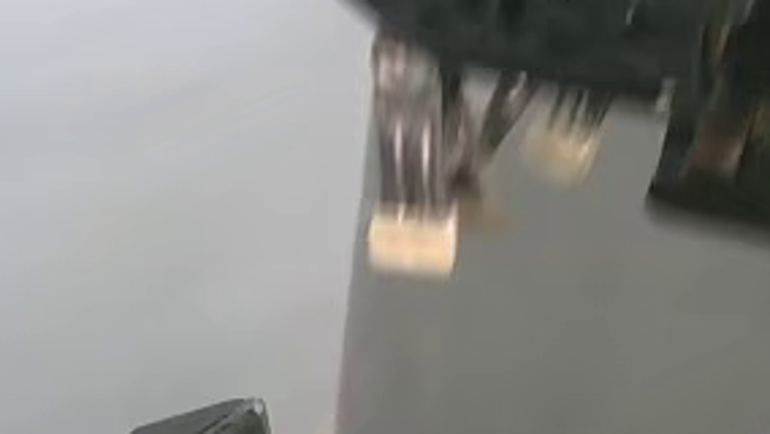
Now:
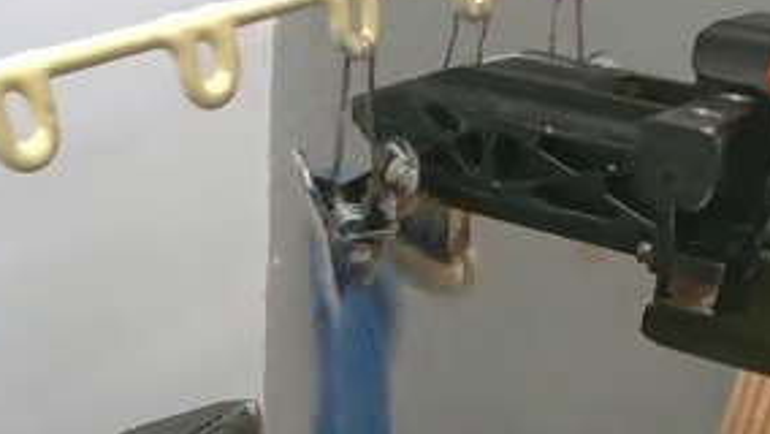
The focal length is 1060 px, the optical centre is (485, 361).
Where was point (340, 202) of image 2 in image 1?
moved
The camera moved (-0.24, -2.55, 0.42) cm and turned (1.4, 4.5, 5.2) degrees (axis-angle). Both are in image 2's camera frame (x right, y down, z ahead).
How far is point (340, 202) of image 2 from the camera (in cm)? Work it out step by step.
Match in image 1: it moved, so can't triangulate
Depth ≈ 17.5 cm
